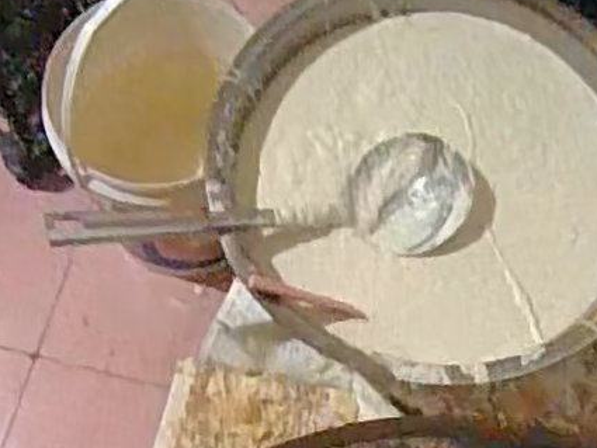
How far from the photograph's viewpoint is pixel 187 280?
1.499 m

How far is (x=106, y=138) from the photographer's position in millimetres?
1616

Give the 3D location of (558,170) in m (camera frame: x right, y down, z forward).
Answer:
(0.238, -0.049, 0.830)

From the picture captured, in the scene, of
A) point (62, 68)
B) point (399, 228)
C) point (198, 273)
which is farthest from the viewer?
point (198, 273)

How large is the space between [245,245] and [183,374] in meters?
0.146

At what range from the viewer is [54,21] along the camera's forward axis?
1.447 metres

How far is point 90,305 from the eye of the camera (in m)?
1.493

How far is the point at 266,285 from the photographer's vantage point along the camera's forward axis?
72.3 centimetres

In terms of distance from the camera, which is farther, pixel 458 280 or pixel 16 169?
pixel 16 169

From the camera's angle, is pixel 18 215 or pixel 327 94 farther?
pixel 18 215

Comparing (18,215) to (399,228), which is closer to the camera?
(399,228)

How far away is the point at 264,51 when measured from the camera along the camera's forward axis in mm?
827

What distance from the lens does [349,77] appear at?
0.864 metres

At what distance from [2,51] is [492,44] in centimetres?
91.3

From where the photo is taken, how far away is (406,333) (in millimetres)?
812

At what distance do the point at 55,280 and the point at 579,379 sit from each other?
0.952m

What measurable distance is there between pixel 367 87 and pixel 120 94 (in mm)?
776

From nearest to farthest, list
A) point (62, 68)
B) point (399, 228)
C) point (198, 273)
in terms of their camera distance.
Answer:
point (399, 228)
point (62, 68)
point (198, 273)

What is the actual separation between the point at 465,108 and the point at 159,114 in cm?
81.4

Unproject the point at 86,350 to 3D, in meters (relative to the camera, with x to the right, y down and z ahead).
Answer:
(-0.345, 0.206, 1.465)

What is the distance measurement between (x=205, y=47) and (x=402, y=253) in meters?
0.727

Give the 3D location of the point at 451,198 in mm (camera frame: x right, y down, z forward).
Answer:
(137, -22, 812)

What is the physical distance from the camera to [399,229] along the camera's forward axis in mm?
804
